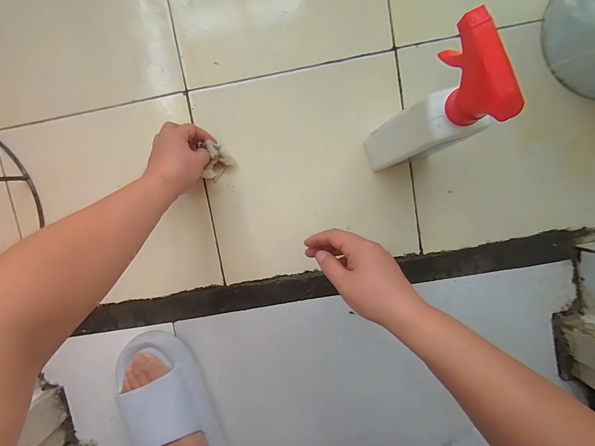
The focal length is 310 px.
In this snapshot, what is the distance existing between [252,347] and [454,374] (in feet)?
0.99

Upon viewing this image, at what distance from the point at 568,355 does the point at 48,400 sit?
78.3 cm

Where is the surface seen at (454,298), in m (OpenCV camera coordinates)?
(0.232, 0.111, 0.462)

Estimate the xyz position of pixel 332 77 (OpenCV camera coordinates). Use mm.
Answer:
(49, -208, 447)

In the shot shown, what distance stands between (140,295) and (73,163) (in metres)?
0.22

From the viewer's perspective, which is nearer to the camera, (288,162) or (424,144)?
(424,144)

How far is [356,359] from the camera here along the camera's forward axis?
46.7cm

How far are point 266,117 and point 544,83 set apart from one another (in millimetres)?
397

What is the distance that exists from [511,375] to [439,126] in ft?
0.69

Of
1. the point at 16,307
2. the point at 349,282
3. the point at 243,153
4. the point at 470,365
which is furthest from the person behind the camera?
the point at 243,153

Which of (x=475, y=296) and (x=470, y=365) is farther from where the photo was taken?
(x=475, y=296)

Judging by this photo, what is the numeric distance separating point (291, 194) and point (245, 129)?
115 mm

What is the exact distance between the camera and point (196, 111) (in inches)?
17.75

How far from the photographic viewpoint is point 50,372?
1.570 ft

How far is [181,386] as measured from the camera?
43.2cm

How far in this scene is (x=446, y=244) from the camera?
0.47 m

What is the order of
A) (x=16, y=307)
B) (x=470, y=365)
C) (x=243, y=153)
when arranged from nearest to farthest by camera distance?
(x=16, y=307)
(x=470, y=365)
(x=243, y=153)

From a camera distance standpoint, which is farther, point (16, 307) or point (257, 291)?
point (257, 291)

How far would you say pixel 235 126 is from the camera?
0.45m

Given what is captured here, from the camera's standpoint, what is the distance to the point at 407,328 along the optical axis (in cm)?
26.8

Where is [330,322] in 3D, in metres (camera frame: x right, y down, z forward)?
(0.050, 0.150, 0.465)

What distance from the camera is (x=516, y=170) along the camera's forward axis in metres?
0.48

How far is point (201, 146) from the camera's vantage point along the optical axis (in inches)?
16.64
